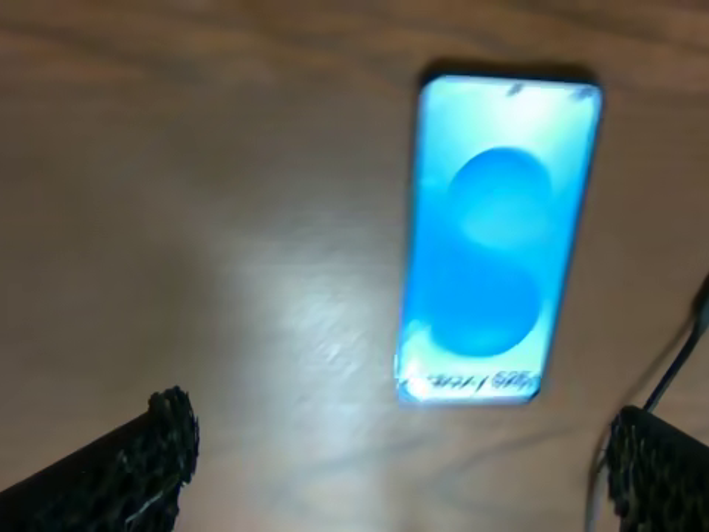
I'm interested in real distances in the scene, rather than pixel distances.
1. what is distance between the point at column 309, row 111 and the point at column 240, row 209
About 5.0 cm, straight-line.
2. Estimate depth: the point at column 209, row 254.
About 21.6 cm from the camera.
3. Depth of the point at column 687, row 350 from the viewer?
Maybe 24.1 cm.
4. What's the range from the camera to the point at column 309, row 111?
Approximately 19.3 cm.
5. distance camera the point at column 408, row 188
Looks like 20.6 cm.
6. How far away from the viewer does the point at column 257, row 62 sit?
The camera is 18.6 cm from the point at column 257, row 62.
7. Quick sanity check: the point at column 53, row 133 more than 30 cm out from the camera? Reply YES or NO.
NO
